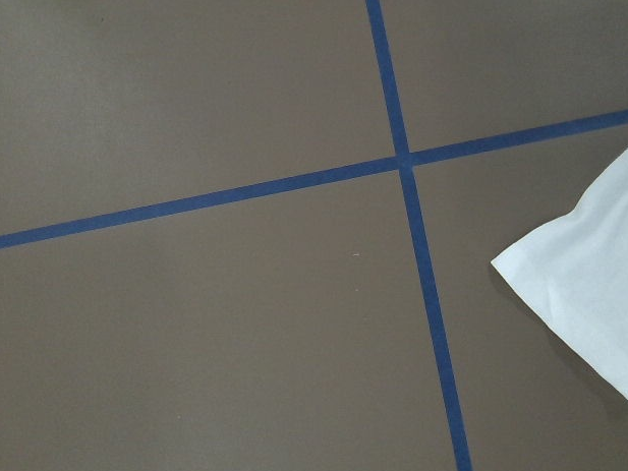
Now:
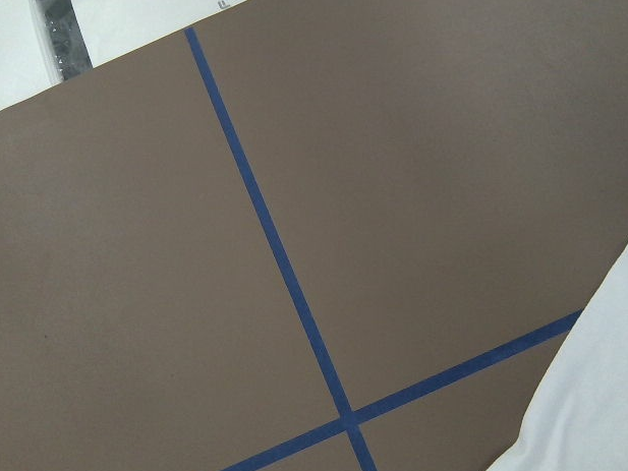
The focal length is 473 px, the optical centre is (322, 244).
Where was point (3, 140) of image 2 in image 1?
out of view
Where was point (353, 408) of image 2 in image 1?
[411, 149]
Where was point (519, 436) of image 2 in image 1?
[575, 207]
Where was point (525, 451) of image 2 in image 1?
[580, 217]
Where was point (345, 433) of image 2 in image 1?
[397, 172]
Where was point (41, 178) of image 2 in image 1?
out of view
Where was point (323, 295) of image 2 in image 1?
[405, 30]
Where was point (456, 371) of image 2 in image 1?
[528, 134]
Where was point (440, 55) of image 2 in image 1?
out of view
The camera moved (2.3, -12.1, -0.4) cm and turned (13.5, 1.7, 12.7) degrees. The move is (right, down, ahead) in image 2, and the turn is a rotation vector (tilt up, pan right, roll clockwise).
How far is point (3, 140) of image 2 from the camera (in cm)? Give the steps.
In image 1: out of view, so can't triangulate
Depth: about 45.8 cm
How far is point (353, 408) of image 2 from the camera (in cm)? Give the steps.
In image 1: (411, 149)
Lens distortion: small
Corrected for the turn = (411, 149) rotated by (-13.5, -1.7, -12.7) degrees = (384, 246)
Parallax in y = 246 - 408 = -162 px
Pixels from centre = 246 - 244 = 2 px
Depth = (focal length * move down - pixels from centre * move ahead) / parallax = (473 * (-12.1) - 2 * (-0.4)) / (-162) = (-5723.3 - (-0.8)) / (-162) = -5722.5 / (-162) = 35.3 cm
